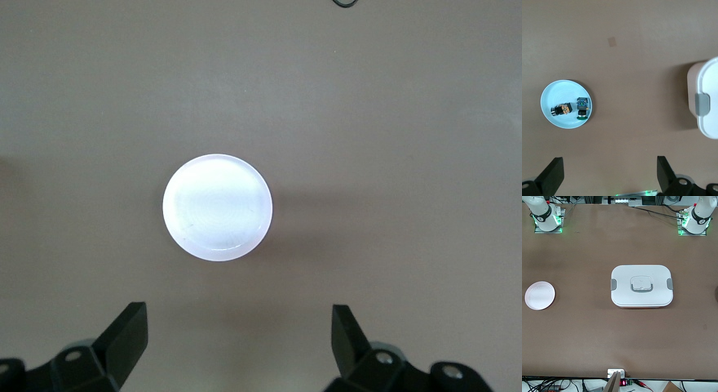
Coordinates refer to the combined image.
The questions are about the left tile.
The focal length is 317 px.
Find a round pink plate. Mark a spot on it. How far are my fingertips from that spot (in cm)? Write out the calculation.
Where the fingertips would meet: pixel (242, 312), depth: about 16.4 cm
Round pink plate: pixel (217, 207), depth: about 54.6 cm
Ahead = object depth - fingertip depth = 54.6 - 16.4 = 38.2 cm
Right of the fingertips: about -6.8 cm
Down from the fingertips: about -4.3 cm
Total distance = sqrt(ahead^2 + right^2 + down^2) = sqrt(38.2^2 + (-6.8)^2 + (-4.3)^2) = 39.0 cm
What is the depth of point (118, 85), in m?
0.514
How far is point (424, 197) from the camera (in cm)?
55.5
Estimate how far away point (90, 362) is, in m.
0.105
